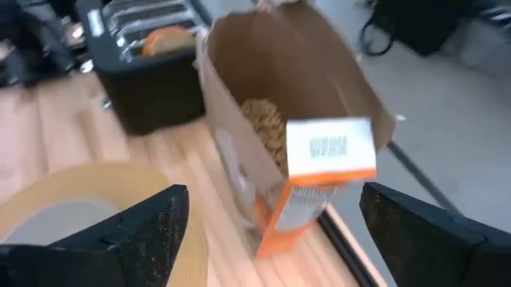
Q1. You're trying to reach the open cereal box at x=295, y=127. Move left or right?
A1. Right

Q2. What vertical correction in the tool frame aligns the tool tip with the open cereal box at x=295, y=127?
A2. 0.4 cm up

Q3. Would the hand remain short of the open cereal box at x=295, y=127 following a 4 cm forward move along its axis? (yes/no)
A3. Yes

